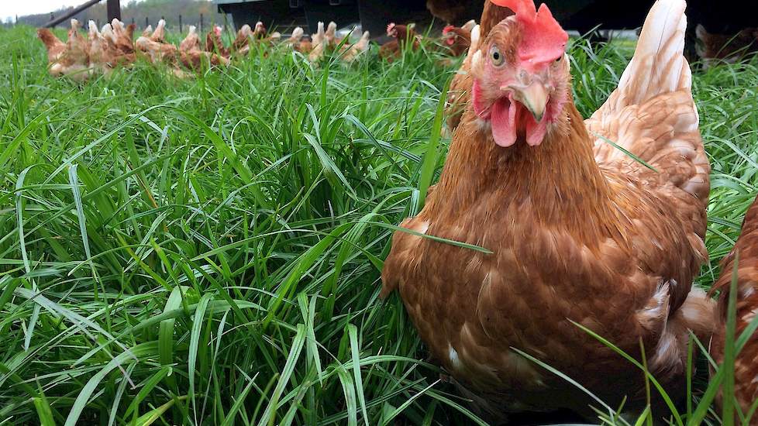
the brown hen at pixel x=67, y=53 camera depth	4.81 m
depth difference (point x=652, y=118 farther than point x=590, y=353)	0.49 m
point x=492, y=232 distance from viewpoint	2.33 m
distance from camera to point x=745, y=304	2.43 m
